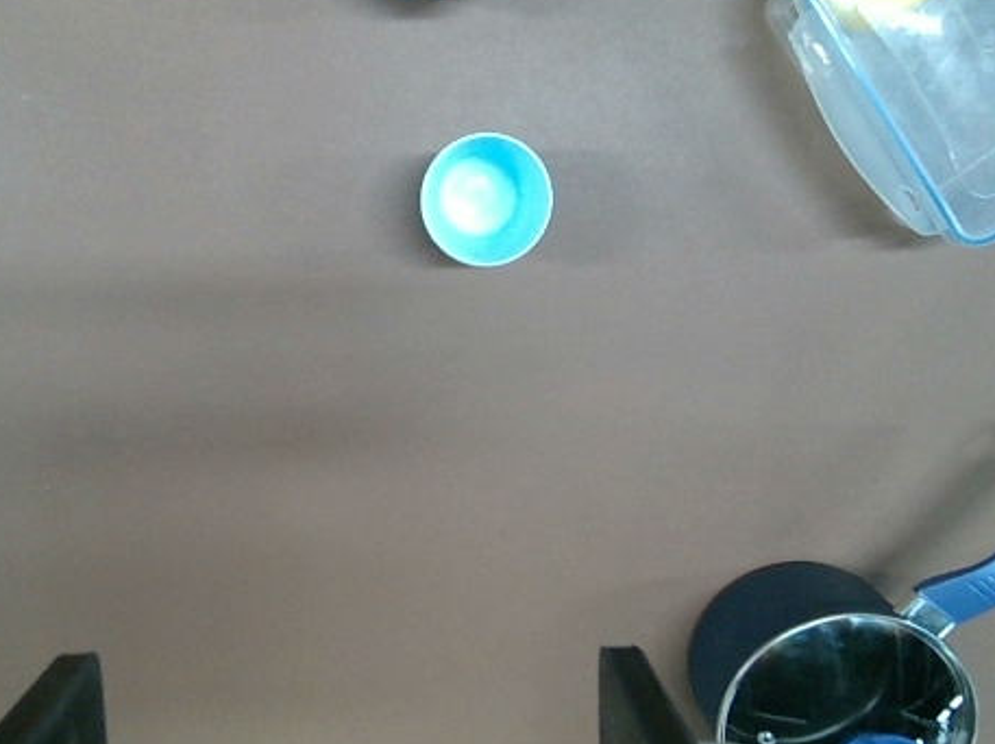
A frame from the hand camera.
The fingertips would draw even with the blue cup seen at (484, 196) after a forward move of 41 centimetres.
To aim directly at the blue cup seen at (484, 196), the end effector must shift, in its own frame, up.
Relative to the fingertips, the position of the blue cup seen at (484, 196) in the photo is higher.
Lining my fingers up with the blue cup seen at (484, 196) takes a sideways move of 6 centimetres right.
